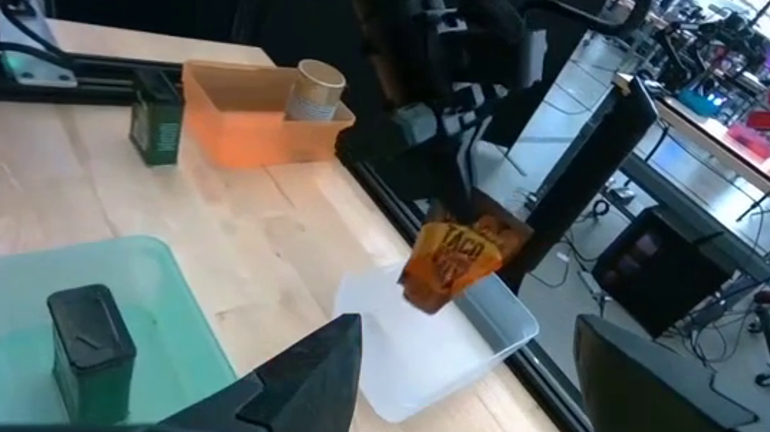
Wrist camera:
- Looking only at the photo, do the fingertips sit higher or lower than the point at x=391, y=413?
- higher
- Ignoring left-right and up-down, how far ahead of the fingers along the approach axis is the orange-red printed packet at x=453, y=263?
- 242 millimeters
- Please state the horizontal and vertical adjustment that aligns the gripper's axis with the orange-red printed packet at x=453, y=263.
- right 12 millimeters, down 82 millimeters
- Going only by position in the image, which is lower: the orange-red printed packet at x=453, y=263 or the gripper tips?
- the gripper tips
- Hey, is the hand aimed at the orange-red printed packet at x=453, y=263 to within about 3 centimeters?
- no
